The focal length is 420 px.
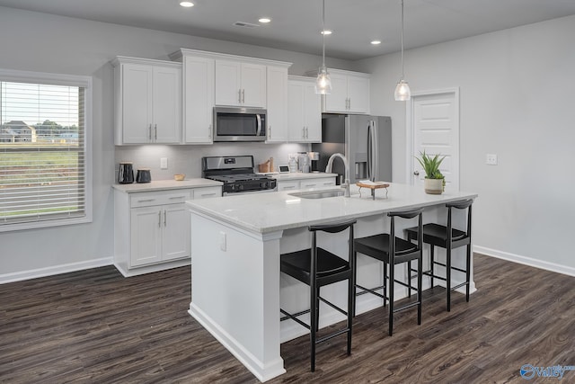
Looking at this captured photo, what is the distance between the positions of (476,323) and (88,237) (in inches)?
156

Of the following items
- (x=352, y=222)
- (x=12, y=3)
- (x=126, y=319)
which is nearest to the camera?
(x=352, y=222)

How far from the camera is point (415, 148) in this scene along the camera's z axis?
20.0ft

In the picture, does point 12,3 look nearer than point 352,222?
No

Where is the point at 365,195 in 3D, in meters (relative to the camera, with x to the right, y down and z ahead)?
(0.69, 0.03, 3.71)

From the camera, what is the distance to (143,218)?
440cm

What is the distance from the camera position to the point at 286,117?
223 inches

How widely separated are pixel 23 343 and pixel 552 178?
5.17m

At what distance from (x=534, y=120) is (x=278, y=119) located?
3020 mm

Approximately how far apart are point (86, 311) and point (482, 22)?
492 centimetres

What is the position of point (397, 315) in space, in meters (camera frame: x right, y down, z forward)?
(0.90, 1.00, 3.42)

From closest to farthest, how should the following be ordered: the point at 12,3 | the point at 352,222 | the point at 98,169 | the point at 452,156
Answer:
the point at 352,222, the point at 12,3, the point at 98,169, the point at 452,156

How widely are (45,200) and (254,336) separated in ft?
9.90

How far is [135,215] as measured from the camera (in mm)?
4352

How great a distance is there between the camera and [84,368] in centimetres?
261

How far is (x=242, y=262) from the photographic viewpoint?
2.71 meters

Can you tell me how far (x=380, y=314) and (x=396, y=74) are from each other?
13.1ft

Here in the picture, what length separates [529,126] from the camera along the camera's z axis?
473 cm

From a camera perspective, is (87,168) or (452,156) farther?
(452,156)

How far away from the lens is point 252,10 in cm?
417

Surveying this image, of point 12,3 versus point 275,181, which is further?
point 275,181

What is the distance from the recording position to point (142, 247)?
441cm

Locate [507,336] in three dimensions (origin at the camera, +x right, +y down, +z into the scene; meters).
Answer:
(1.59, 1.04, 3.02)
